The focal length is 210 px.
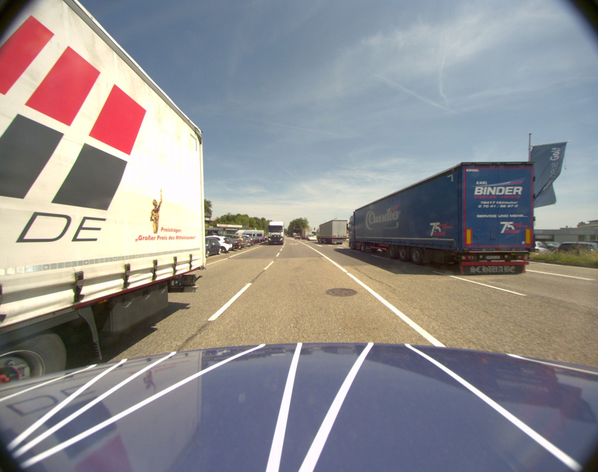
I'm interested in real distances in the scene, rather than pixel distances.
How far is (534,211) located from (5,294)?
11.1m

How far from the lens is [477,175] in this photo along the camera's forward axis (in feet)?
22.2

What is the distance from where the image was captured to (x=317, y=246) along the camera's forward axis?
2657 cm

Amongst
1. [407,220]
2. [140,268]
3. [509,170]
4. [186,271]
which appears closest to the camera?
[140,268]

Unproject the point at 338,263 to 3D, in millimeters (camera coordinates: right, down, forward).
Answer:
(2060, 1358, 11247)

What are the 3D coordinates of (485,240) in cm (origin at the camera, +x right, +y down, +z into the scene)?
(606, 6, 686)

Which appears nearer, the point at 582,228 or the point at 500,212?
the point at 500,212

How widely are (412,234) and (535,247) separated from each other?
4.27 meters

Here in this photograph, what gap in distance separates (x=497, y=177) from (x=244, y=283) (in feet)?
30.0

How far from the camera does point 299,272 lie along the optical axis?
922cm

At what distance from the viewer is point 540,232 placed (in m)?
6.80

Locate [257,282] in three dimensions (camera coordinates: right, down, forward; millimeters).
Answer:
(-1590, 1635, 7837)

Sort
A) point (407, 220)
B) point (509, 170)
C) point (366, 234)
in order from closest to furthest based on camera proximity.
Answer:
point (509, 170)
point (407, 220)
point (366, 234)

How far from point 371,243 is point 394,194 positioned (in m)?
6.02

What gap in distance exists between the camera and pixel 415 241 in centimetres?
1027

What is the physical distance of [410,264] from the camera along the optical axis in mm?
10113

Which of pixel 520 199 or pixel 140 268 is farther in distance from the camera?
pixel 520 199

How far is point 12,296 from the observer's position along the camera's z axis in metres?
1.54

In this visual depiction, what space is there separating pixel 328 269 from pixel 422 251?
4.48 metres

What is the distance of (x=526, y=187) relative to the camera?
22.3 feet

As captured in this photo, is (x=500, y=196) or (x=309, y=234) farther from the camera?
(x=309, y=234)

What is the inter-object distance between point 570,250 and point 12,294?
17736 millimetres

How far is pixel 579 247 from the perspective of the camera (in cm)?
1170
